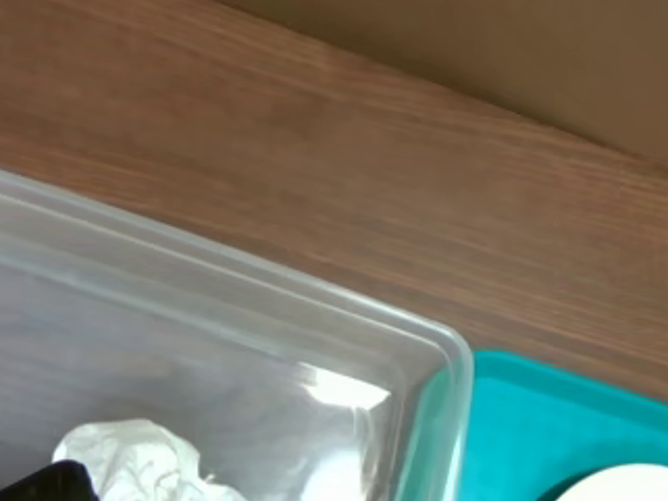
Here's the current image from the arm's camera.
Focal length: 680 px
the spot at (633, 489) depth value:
40 cm.
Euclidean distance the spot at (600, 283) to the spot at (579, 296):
2 cm.
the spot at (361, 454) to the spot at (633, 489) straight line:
17 cm.
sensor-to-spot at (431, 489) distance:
30 cm.
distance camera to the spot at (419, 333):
32 cm.
